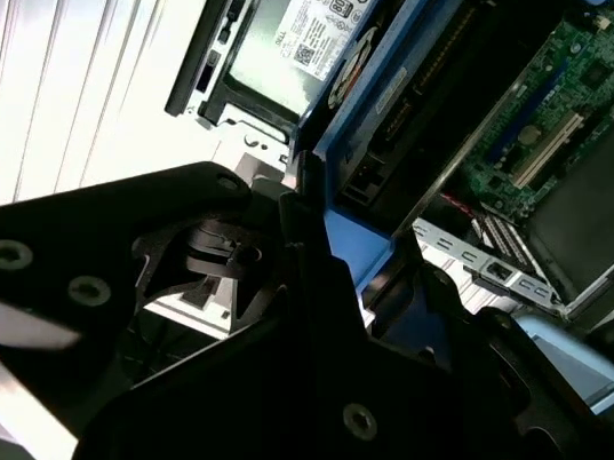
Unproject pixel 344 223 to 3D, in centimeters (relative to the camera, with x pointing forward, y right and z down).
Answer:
(13.5, 1.1, -0.2)

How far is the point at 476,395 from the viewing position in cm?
8.3

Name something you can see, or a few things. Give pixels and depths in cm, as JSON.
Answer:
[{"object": "disk", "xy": [408, 108], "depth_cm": 12.7}]

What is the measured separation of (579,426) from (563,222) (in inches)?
14.93

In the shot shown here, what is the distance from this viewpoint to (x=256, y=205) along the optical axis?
0.117 meters

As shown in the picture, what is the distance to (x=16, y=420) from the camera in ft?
0.221

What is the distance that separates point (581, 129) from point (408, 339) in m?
0.412

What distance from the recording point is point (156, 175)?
10.0 cm

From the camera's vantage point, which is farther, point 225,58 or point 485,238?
point 485,238

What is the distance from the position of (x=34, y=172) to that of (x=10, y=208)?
19.80 inches

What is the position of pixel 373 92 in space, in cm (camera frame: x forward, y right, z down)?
(14.4, 2.1, -4.4)

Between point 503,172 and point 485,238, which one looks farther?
point 503,172

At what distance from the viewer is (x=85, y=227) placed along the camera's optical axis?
3.10 inches

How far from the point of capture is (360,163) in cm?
13.5

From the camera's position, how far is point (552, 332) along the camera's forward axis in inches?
21.41

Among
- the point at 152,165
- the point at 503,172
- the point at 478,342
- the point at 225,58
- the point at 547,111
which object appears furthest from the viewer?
the point at 152,165

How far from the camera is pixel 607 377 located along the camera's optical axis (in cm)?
57.0

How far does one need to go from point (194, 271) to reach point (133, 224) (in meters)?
0.025
